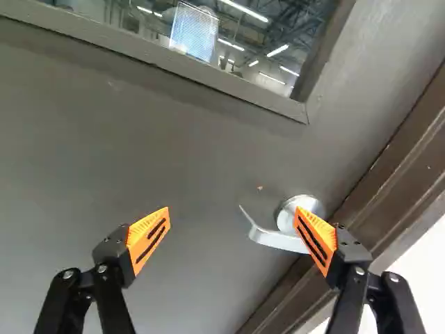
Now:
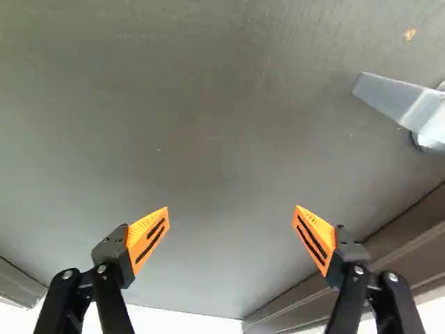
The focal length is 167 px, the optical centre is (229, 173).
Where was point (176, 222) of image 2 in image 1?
[137, 280]
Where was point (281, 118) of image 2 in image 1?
[208, 217]
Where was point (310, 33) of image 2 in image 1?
[216, 187]
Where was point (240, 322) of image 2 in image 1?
out of view
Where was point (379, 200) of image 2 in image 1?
[275, 258]
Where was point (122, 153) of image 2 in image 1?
[104, 233]
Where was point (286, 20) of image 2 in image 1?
[205, 182]
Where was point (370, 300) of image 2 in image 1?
on the gripper
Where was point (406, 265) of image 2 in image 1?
[295, 303]
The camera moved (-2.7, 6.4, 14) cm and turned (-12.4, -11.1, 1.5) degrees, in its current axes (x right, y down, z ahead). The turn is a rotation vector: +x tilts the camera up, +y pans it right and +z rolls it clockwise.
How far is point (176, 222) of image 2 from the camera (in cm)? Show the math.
Match in image 1: (137, 280)
Lens distortion: small
With the camera's turn undone = (137, 280) rotated by (12.4, 11.1, -1.5) degrees = (184, 230)
Parallax in x = 184 - 176 = 8 px, too small to triangulate
Depth ≈ 27.3 cm
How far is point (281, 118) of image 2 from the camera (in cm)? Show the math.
Match in image 1: (208, 217)
Lens distortion: small
With the camera's turn undone = (208, 217) rotated by (12.4, 11.1, -1.5) degrees = (241, 180)
Parallax in y = 180 - 118 = 62 px
Pixels from centre = 180 - 173 = 7 px
Depth = (focal length × move down - pixels from centre × move ahead) / parallax = (167 × 6.4 - 7 × 14) / 62 = (1068.8 - 98) / 62 = 970.8 / 62 = 15.7 cm
